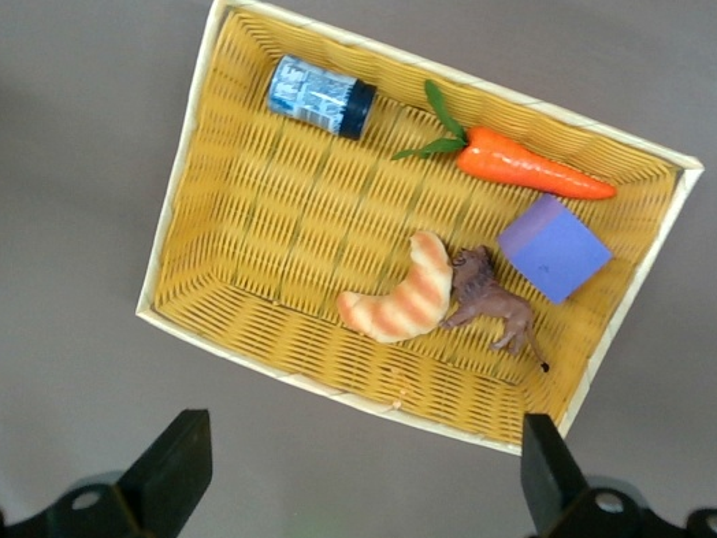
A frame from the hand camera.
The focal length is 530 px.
Prompt: Not the length, the width: how wide is the yellow basket at <286, 215>?
Response: 0.383 meters

Prompt: Kindly provide the distance between the yellow basket at <286, 215> and the toy carrot at <493, 158>.
Response: 0.194 meters

Prompt: How far from the camera would you say the toy carrot at <493, 158> is?
Response: 0.431 meters

